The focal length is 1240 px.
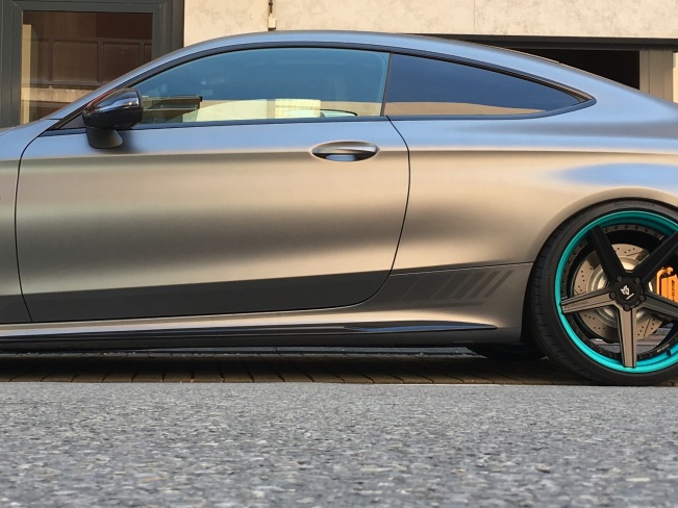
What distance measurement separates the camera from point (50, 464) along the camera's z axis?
2.24 metres

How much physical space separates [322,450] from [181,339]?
2.43 metres

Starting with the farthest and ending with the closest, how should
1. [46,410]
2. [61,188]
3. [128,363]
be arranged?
[128,363]
[61,188]
[46,410]

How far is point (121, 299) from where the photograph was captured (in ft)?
15.9

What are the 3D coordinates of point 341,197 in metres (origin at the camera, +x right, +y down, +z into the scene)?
(0.01, -0.23, 4.94)

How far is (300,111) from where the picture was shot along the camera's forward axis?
519 centimetres

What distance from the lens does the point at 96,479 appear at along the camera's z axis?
208 cm

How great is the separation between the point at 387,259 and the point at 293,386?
2.46 ft

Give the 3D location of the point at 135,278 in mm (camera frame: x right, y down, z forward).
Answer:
(-799, 96, 4844)

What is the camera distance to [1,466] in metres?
2.20

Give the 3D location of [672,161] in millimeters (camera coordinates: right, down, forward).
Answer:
(1341, -374, 5126)

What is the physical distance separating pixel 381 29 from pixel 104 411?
25.9ft

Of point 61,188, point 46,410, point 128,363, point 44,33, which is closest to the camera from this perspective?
point 46,410

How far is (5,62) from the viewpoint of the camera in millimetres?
10348

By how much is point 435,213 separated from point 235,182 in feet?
2.64

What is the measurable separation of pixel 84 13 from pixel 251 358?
209 inches

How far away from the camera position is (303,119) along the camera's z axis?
512 cm

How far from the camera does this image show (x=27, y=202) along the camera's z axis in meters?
4.83

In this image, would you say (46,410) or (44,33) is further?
(44,33)

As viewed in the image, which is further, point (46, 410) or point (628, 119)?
point (628, 119)

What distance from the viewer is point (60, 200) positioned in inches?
191

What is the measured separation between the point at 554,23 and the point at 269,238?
6.54 meters

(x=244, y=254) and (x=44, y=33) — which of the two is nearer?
(x=244, y=254)
